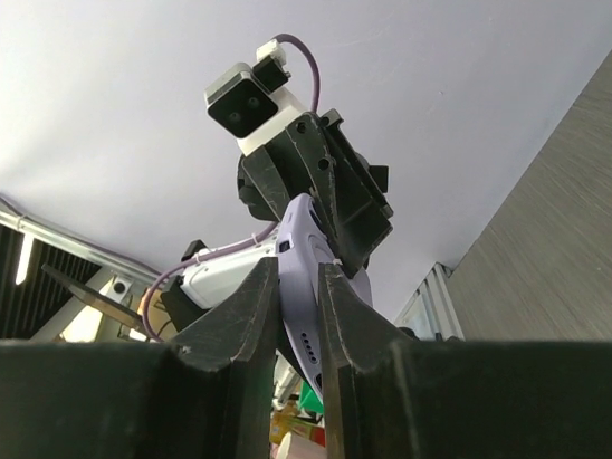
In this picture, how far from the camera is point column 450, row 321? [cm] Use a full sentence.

As far as I can tell, point column 450, row 321 is 74 cm from the camera.

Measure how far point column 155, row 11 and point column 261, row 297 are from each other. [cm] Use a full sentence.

Between point column 155, row 11 and point column 261, row 297, the distance is 74 cm.

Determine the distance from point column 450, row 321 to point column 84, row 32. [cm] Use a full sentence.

The actual distance between point column 450, row 321 and point column 84, row 32 is close to 79 cm.

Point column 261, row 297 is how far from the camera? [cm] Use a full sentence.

The image puts point column 261, row 297 at a depth of 11 cm.

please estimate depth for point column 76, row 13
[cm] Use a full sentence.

The camera is separated from point column 76, row 13 by 71 cm.

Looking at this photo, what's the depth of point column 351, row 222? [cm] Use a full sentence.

The image puts point column 351, row 222 at a depth of 29 cm.

